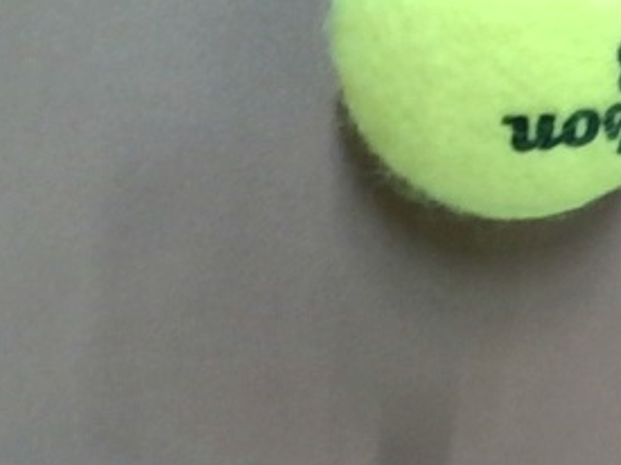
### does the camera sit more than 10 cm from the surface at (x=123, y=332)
yes

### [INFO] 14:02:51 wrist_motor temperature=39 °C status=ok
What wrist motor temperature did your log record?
The log recorded a wrist motor temperature of 39 °C.

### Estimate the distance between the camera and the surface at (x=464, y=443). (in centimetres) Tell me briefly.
Maybe 18.4 cm.

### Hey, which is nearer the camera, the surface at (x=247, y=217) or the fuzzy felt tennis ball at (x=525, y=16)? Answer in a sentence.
The fuzzy felt tennis ball at (x=525, y=16) is in front.

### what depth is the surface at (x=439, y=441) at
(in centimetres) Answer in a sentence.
It's roughly 18.4 cm from the lens.

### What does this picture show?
It shows a close view of part of a yellow-green tennis ball on a plain grayish surface.

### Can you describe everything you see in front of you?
A bright yellow-green ball with dark lettering sits in the upper right, partly cut off by the edge of the view. It rests against a plain grayish surface, with a soft shadow beneath it. The rest of the view is empty apart from some faint darker patches.

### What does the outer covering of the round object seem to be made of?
It seems to be covered in fuzzy felt.

